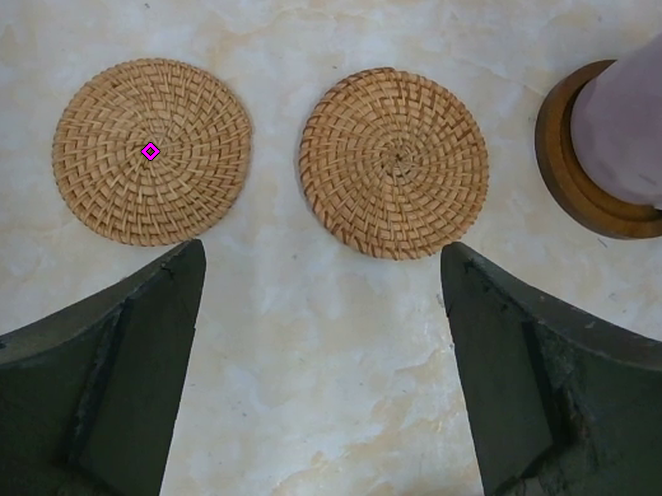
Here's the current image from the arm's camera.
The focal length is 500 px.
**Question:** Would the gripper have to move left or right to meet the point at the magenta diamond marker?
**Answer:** left

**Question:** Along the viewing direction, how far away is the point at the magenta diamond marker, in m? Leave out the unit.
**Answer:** 0.253

